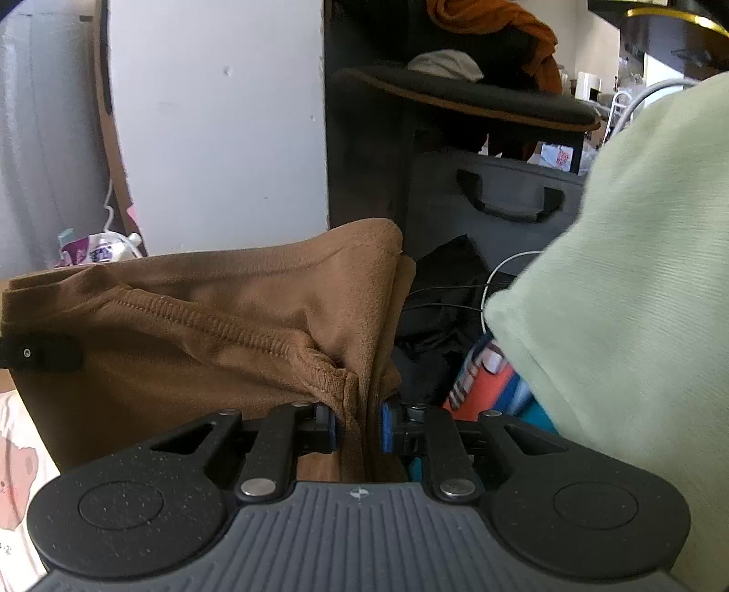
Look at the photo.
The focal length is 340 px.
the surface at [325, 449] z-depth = 9.1 centimeters
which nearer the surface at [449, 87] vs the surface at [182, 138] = the surface at [182, 138]
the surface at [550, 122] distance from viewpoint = 43.5 centimeters
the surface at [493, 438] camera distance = 7.3 centimeters
